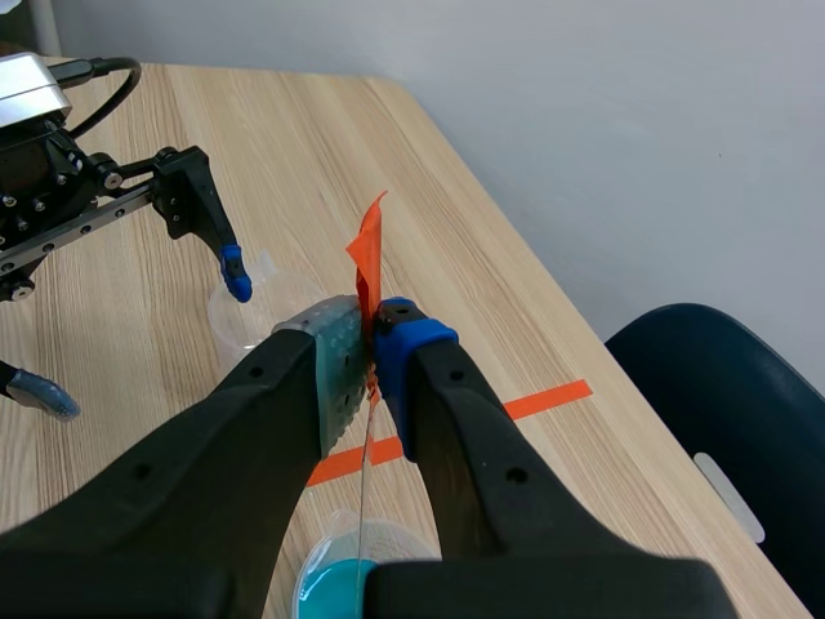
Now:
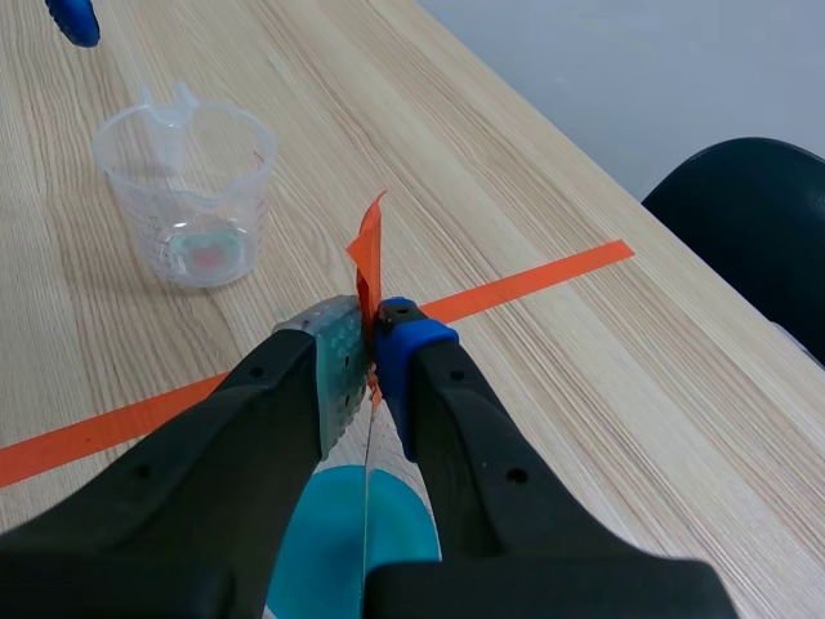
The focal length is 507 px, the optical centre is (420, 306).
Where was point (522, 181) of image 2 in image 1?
[511, 320]
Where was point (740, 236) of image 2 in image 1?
[682, 383]
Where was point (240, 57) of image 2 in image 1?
[298, 190]
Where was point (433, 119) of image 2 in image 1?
[447, 257]
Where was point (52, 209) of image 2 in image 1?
[155, 325]
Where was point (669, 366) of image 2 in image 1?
[604, 494]
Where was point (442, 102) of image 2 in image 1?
[456, 241]
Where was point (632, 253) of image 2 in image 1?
[590, 392]
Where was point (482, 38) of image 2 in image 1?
[498, 160]
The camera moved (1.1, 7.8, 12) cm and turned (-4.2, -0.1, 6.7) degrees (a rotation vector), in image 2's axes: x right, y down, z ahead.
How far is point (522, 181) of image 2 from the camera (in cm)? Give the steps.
Match in image 1: (511, 320)
Lens distortion: small
Without the rotation = (511, 320) rotated by (4.2, 0.1, -6.7) degrees = (511, 272)
Disparity in y = 272 - 181 = 91 px
Pixels from centre = 272 - 306 = -34 px
Depth = (focal length · move down - pixels from centre · move ahead) / disparity = (507 · 7.8 - (-34) · 12) / 91 = (3954.6 - (-408)) / 91 = 4362.6 / 91 = 47.9 cm
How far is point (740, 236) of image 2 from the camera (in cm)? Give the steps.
Match in image 1: (682, 383)
Lens distortion: small
Without the rotation = (682, 383) rotated by (4.2, 0.1, -6.7) degrees = (686, 315)
Disparity in y = 315 - 236 = 79 px
Pixels from centre = 315 - 306 = 9 px
Depth = (focal length · move down - pixels from centre · move ahead) / disparity = (507 · 7.8 - 9 · 12) / 79 = (3954.6 - 108) / 79 = 3846.6 / 79 = 48.7 cm
